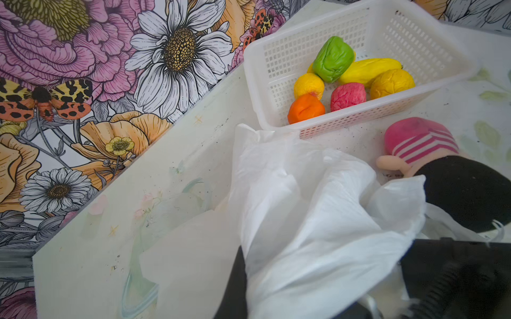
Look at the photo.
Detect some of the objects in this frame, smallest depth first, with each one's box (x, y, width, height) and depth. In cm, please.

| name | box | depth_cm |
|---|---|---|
| yellow toy fruit | [370, 69, 45, 31] | 33.4 |
| pink toy fruit | [331, 83, 35, 29] | 34.6 |
| green toy bell pepper | [312, 36, 43, 47] | 35.2 |
| orange toy fruit | [288, 94, 37, 30] | 35.6 |
| white plastic basket | [244, 0, 234, 138] | 37.8 |
| yellow toy fruit | [338, 58, 64, 30] | 38.1 |
| yellow toy fruit | [294, 73, 31, 27] | 38.3 |

